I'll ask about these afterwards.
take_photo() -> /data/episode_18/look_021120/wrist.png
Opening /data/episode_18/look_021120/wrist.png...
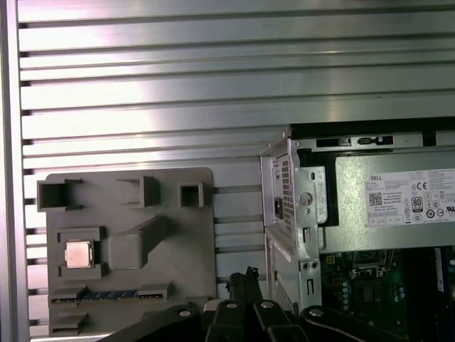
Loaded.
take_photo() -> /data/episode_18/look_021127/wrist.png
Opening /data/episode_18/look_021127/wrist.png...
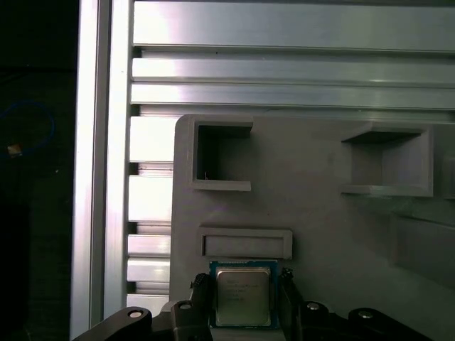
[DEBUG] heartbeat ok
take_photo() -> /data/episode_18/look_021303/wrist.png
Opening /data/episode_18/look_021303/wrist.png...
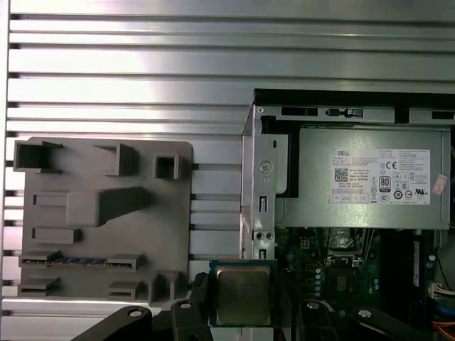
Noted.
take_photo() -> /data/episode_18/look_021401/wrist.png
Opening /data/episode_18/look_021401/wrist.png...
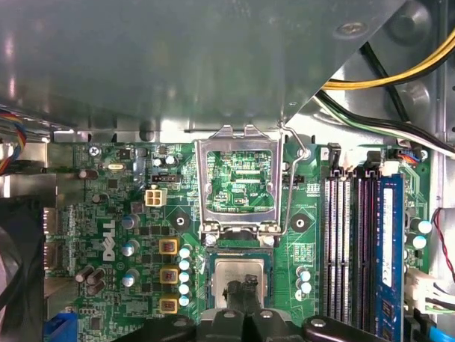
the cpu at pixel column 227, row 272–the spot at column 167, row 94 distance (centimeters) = 11.6
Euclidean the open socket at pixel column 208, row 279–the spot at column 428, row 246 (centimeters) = 14.1
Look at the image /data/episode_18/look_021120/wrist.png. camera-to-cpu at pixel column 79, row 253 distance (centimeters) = 35.4
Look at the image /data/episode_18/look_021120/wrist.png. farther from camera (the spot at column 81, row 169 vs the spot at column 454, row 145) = spot at column 81, row 169
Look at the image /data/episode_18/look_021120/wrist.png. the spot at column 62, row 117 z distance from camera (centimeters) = 38.1
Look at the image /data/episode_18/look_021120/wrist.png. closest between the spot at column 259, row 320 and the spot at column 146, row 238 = spot at column 259, row 320
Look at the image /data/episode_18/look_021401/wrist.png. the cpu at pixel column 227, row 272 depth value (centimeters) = 17.8
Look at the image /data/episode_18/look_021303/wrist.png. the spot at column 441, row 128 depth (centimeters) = 21.5
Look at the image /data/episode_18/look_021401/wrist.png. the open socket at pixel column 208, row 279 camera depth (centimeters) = 18.2
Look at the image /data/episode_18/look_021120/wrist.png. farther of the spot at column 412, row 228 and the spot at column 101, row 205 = spot at column 101, row 205
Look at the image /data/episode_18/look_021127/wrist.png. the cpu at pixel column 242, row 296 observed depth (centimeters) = 15.2
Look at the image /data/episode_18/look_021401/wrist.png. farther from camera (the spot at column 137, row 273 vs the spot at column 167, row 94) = spot at column 137, row 273
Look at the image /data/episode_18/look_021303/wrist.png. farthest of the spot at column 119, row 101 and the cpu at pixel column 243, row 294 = spot at column 119, row 101
